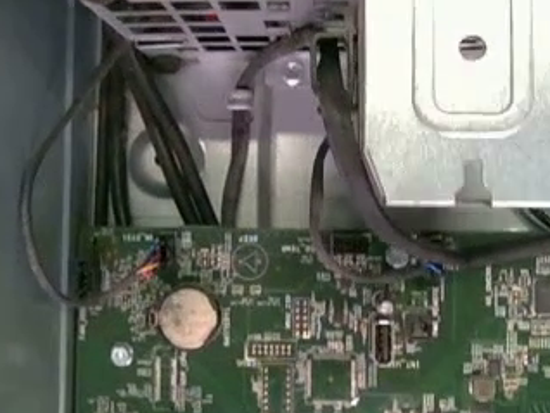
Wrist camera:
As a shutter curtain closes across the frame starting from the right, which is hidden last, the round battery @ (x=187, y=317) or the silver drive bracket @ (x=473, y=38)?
the round battery
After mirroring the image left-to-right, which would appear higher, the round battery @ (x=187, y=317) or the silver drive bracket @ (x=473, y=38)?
the silver drive bracket
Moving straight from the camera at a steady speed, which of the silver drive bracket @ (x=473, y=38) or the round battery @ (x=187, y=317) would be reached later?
the round battery
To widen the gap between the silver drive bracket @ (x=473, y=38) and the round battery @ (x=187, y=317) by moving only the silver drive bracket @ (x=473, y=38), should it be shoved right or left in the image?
right
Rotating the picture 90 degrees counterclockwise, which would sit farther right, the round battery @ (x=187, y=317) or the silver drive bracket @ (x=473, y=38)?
the round battery
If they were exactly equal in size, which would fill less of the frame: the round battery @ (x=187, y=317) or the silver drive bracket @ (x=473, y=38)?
the round battery
